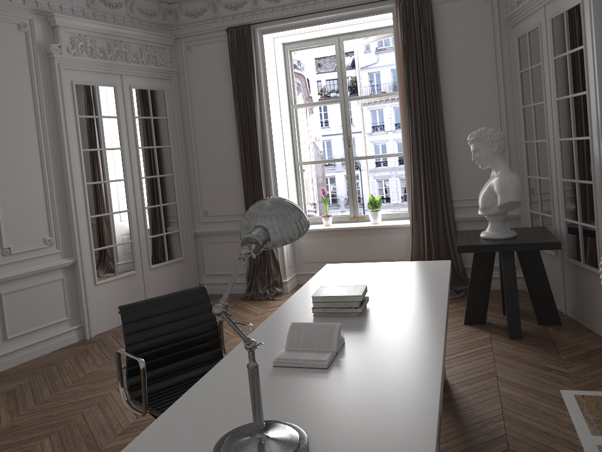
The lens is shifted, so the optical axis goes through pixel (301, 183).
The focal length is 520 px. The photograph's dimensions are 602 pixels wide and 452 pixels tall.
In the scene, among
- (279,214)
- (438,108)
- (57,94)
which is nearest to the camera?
(279,214)

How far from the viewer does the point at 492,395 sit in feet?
10.4

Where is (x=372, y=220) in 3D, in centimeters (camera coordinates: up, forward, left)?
(-44, 619, -85)

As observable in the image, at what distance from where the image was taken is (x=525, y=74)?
15.9ft

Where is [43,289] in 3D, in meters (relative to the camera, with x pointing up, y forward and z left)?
(-0.98, 4.78, 2.37)

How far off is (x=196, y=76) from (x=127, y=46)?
903mm

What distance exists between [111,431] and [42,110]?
3.03 metres

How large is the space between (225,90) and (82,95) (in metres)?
1.64

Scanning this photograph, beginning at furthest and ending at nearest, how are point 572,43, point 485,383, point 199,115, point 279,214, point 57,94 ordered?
point 199,115 → point 57,94 → point 572,43 → point 485,383 → point 279,214

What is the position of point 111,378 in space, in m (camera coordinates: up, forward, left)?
(-1.51, 4.03, 1.47)

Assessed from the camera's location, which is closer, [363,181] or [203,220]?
[203,220]

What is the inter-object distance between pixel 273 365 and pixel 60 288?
3595 mm

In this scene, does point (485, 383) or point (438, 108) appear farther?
point (438, 108)

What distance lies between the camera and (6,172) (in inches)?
180

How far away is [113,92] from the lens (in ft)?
18.0

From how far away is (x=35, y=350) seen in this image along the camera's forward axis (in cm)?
466

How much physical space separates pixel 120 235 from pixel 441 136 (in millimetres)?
3511

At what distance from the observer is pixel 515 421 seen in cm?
288

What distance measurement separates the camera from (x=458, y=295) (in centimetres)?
529

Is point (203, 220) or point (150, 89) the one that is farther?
point (203, 220)

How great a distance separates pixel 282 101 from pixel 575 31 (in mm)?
3403

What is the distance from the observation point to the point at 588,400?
3013 millimetres

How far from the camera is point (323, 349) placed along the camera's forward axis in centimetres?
213
